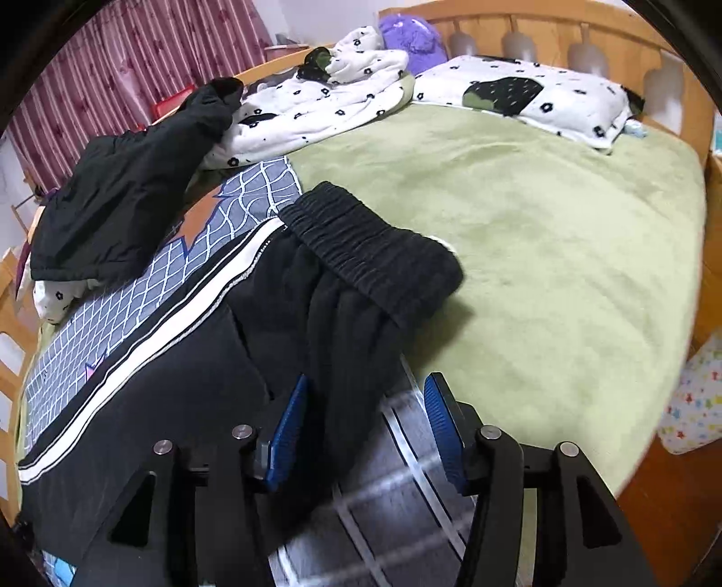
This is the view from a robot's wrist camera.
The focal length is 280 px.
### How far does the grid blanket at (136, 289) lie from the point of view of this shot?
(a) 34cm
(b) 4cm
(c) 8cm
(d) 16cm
(a)

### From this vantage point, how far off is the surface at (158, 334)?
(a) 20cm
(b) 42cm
(a)

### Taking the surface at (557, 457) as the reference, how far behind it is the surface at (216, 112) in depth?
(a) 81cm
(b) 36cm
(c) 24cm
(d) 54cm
(b)

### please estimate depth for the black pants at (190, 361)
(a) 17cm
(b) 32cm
(a)

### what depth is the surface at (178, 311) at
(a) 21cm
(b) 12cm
(a)

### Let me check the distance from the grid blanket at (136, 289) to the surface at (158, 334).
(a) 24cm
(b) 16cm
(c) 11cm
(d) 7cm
(a)

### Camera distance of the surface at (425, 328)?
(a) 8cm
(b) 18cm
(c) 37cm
(b)

